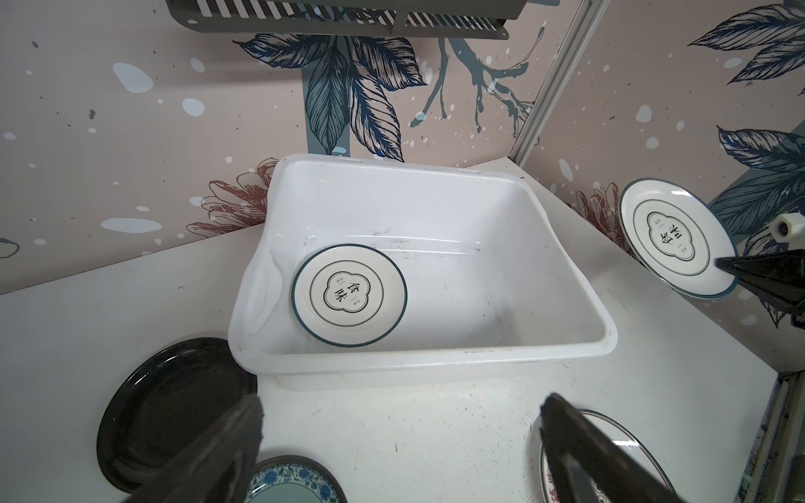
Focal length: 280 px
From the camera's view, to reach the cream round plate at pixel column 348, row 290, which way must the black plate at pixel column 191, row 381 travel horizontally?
right
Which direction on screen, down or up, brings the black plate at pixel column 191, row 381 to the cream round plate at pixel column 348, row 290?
up
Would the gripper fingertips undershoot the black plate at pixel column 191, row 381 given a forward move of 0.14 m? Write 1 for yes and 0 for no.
1
